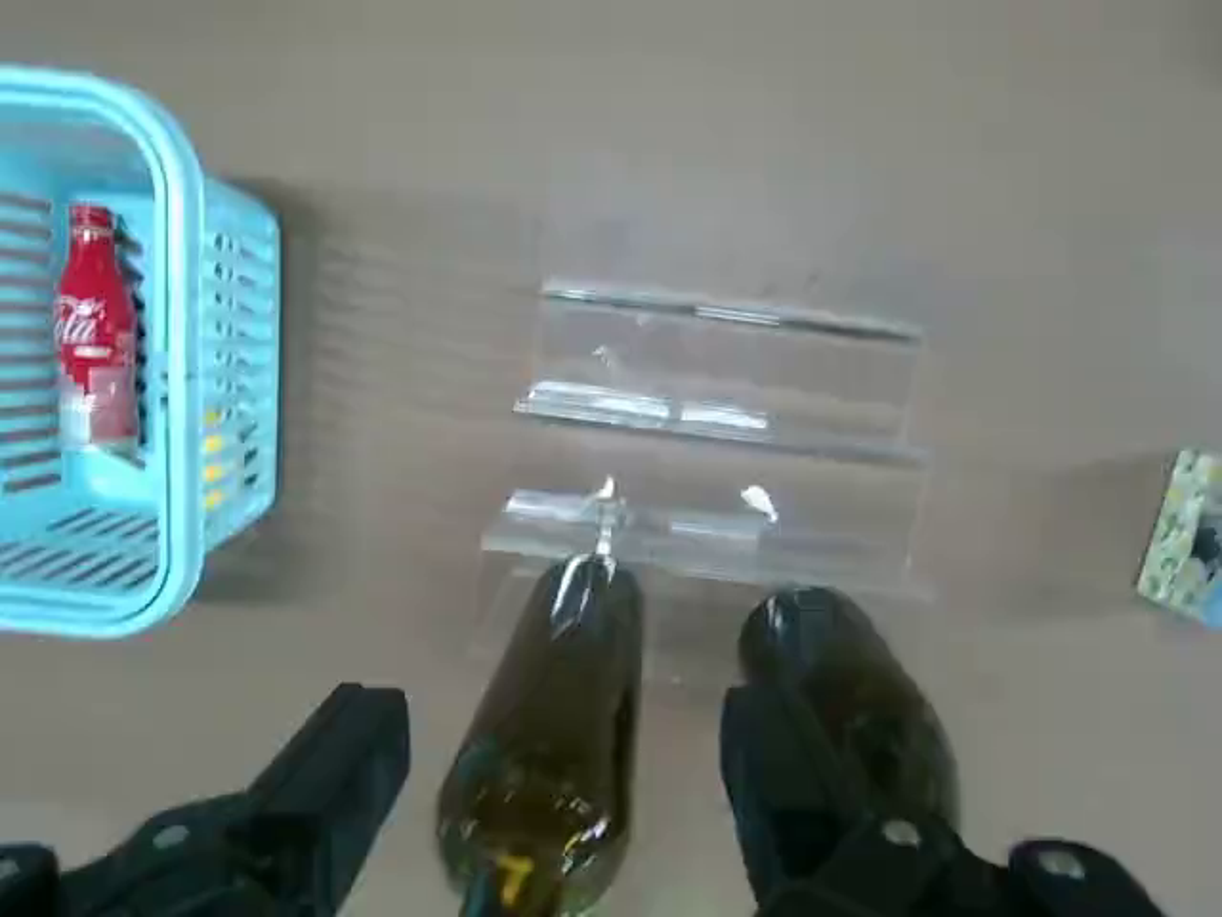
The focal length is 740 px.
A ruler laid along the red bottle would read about 181 millimetres.
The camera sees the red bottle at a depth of 554 millimetres.
